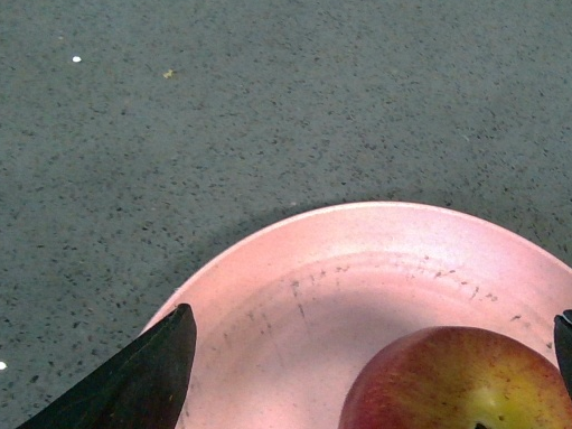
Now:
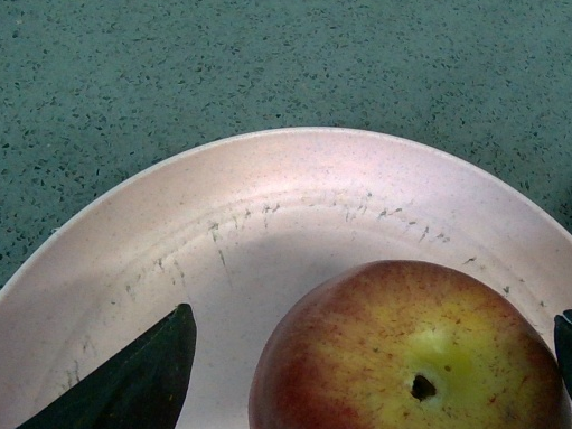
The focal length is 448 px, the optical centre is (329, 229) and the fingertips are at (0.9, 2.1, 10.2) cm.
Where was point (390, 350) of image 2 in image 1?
[455, 404]
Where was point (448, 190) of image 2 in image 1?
[496, 256]
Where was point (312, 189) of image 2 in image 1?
[378, 252]
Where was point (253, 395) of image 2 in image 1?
out of view
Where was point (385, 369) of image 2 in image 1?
[452, 418]
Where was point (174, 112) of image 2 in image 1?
[255, 180]
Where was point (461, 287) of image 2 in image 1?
[509, 351]
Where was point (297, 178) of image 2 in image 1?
[365, 243]
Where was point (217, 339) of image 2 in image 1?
[300, 383]
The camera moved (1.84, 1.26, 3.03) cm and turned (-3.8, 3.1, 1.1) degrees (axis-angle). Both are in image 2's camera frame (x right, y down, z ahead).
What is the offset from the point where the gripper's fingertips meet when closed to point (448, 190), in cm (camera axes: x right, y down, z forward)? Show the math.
In image 1: (496, 256)
Lens distortion: small
Corrected for the turn = (496, 256) rotated by (3.8, -3.1, -1.1) degrees = (469, 223)
Parallax in y = 223 - 190 = 33 px
Pixels from centre = 223 - 229 = -6 px
Depth = (focal length * move down - pixels from centre * move ahead) / parallax = (448 * 1.26 - (-6) * 3.03) / 33 = (564.48 - (-18.18)) / 33 = 582.66 / 33 = 17.7 cm
Right of the camera = (x - centre x) * depth / focal length = (448 - 329) * 17.7 / 448 = 4.7 cm
Down from the camera = (y - centre y) * depth / focal length = (190 - 229) * 17.7 / 448 = -1.5 cm
From the fingertips = (right, down, depth) - fingertips = (4.7, -1.5, 17.7) - (0.9, 2.1, 10.2) = (3.8, -3.6, 7.5) cm
Between the fingers? no
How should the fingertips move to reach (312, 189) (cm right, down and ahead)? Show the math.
In image 1: (378, 252)
Lens distortion: small
Corrected for the turn = (378, 252) rotated by (3.8, -3.1, -1.1) degrees = (354, 222)
Parallax in x = 354 - 312 = 42 px
Pixels from centre = 354 - 329 = 25 px
Depth = (focal length * move right - pixels from centre * move ahead) / parallax = (448 * 1.84 - 25 * 3.03) / 42 = (824.32 - 75.75) / 42 = 748.57 / 42 = 17.8 cm
Right of the camera = (x - centre x) * depth / focal length = (312 - 329) * 17.8 / 448 = -0.7 cm
Down from the camera = (y - centre y) * depth / focal length = (189 - 229) * 17.8 / 448 = -1.6 cm
From the fingertips = (right, down, depth) - fingertips = (-0.7, -1.6, 17.8) - (0.9, 2.1, 10.2) = (-1.6, -3.7, 7.6) cm
Between the fingers? no
